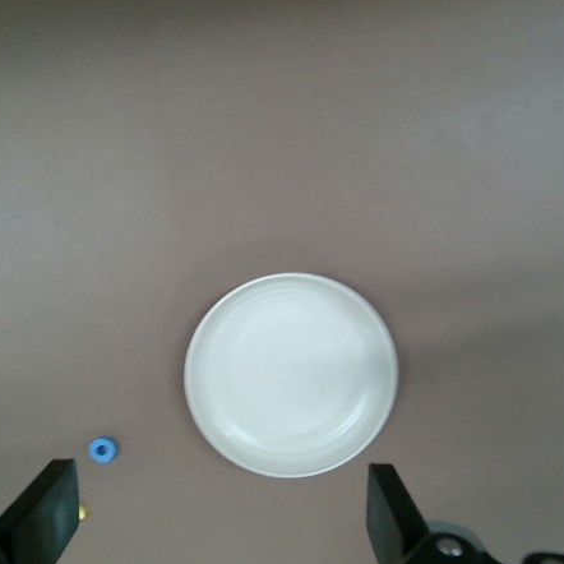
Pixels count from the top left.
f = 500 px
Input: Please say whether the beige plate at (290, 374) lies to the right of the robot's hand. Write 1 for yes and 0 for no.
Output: 1
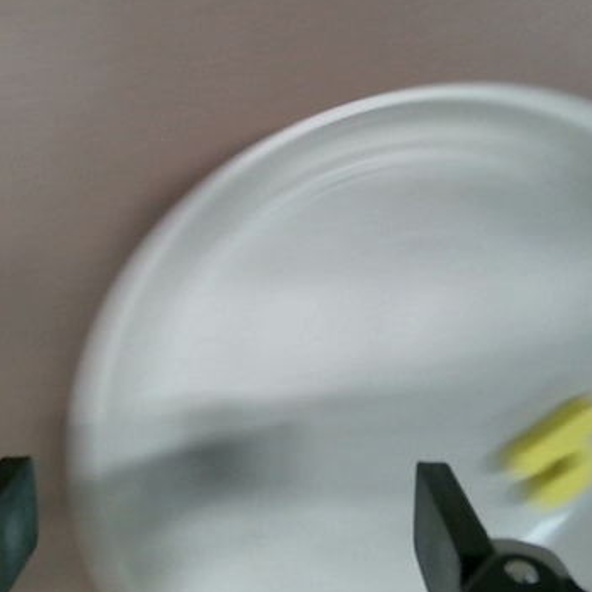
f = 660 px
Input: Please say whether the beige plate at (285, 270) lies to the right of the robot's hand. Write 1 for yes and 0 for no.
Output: 1
